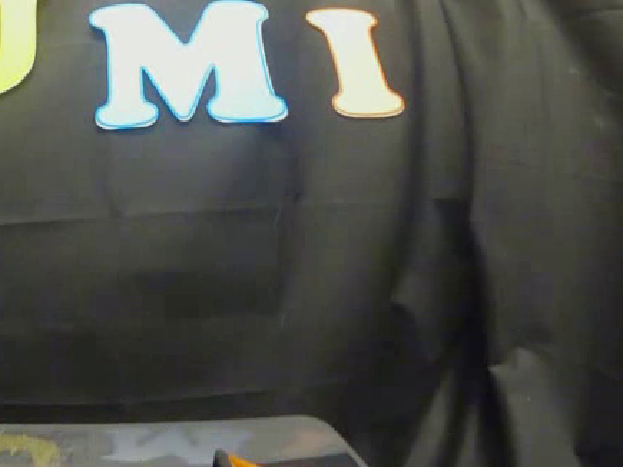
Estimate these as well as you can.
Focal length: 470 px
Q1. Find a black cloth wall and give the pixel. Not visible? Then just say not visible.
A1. x=182, y=290

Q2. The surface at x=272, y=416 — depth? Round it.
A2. Approx. 0.92 metres

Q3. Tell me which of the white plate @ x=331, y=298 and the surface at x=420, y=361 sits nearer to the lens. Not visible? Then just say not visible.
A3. not visible

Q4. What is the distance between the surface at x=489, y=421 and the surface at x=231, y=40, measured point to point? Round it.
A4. Approx. 1.01 metres

